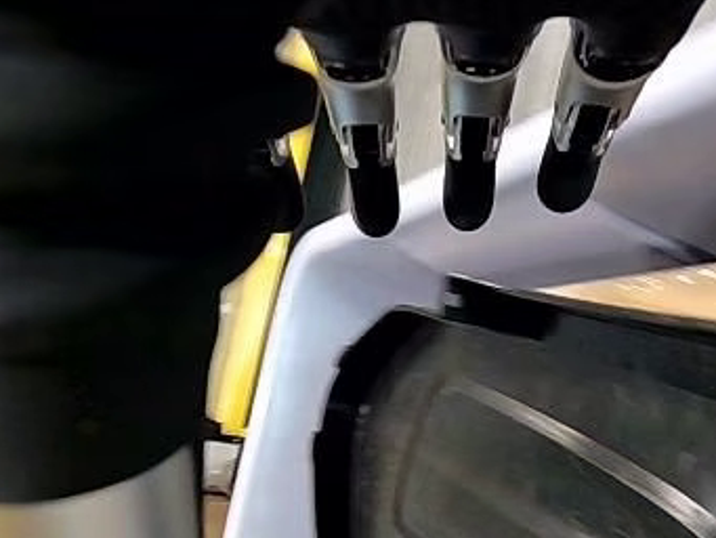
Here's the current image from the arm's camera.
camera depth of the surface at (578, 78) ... 124 mm.
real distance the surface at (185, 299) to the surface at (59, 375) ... 12 mm.
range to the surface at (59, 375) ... 61 mm.
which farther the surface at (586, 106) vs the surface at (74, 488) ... The surface at (586, 106).
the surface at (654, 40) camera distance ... 92 mm.
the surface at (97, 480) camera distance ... 68 mm.
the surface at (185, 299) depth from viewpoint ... 63 mm.
